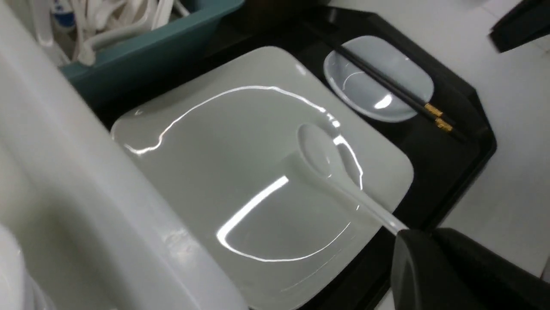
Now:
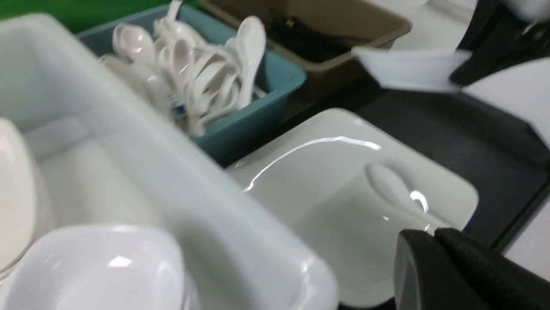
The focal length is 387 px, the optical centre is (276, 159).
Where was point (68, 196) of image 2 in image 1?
out of view
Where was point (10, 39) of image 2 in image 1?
out of view
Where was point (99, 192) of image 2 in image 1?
out of view
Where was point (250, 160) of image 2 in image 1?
[158, 103]
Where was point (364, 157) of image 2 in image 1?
[299, 115]
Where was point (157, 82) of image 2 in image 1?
out of view
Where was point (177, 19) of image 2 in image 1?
out of view
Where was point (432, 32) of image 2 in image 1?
out of view
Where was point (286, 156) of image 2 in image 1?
[206, 102]
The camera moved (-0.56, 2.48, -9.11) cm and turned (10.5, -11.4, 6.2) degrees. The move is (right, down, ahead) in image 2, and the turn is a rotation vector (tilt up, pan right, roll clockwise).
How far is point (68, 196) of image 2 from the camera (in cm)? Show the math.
In image 1: out of view, so can't triangulate
Depth by eye ~ 46.8 cm
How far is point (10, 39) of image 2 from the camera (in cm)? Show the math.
In image 1: out of view, so can't triangulate
Depth by eye ~ 47.7 cm
